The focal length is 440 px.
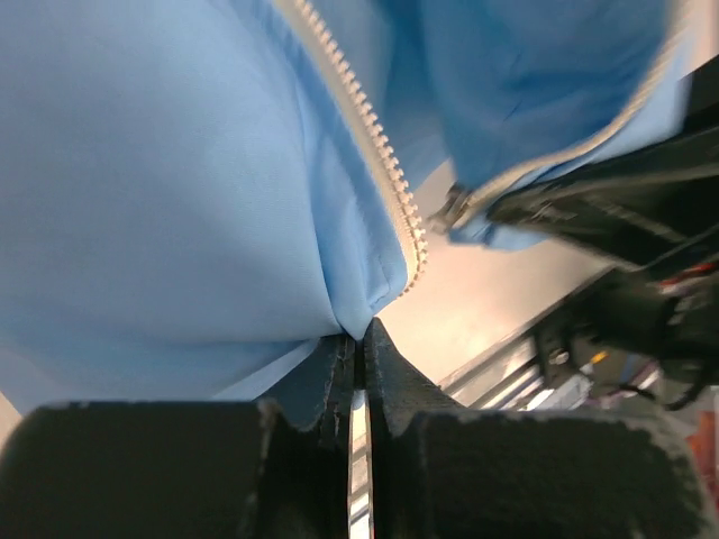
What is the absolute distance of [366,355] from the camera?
0.348ft

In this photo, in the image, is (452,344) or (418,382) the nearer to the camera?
(418,382)

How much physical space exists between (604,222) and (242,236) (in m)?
0.15

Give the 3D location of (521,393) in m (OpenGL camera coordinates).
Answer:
(0.147, -0.109, -0.398)

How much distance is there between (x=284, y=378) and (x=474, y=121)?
14.0 centimetres

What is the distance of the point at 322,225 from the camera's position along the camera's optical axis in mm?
129

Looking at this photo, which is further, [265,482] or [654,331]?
[654,331]

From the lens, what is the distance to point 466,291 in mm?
343

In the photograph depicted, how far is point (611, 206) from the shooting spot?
6.72 inches

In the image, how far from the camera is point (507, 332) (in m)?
0.38

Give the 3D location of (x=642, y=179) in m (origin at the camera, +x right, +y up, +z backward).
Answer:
(0.099, 0.033, -0.154)

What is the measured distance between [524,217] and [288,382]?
0.411ft

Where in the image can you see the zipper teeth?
(376, 152)

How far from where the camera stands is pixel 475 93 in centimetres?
18.2

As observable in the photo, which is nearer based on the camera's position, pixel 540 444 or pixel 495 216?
pixel 540 444

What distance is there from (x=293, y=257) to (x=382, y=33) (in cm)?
17.1

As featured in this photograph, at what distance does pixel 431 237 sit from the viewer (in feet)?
1.04

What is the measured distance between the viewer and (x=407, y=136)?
0.27 metres
